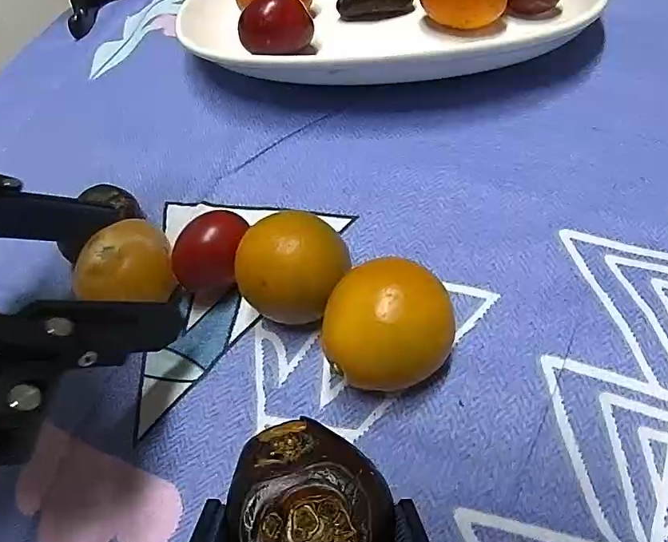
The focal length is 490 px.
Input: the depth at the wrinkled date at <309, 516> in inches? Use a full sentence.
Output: The wrinkled date at <309, 516> lies at roughly 3.9 inches from the camera.
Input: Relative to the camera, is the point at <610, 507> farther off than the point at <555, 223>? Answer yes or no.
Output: no
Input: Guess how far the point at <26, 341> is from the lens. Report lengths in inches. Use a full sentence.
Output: The z-distance from the camera to the point at <26, 341> is 3.9 inches.
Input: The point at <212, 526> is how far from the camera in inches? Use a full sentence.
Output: Measured from the camera, the point at <212, 526> is 3.7 inches away.
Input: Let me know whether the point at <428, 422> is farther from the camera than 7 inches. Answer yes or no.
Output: no
